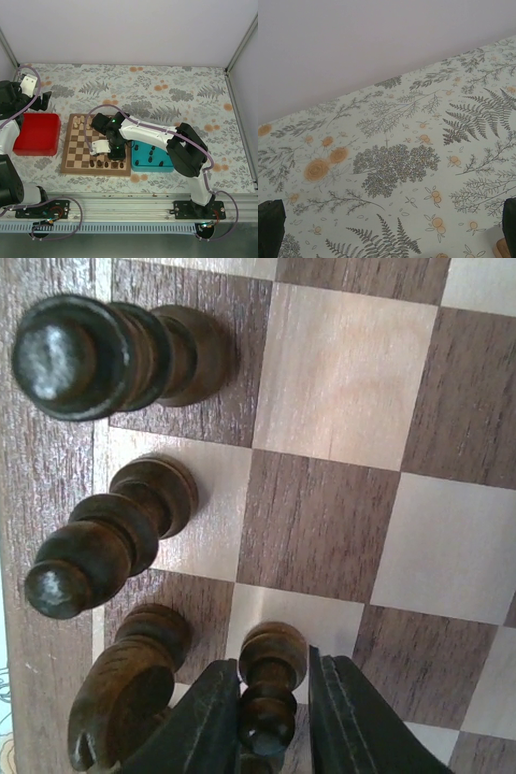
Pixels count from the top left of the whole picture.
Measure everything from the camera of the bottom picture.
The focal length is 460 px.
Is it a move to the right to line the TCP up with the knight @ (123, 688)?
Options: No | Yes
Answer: No
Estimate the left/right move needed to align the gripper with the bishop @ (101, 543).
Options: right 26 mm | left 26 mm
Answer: left 26 mm
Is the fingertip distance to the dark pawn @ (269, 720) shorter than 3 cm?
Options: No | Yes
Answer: Yes
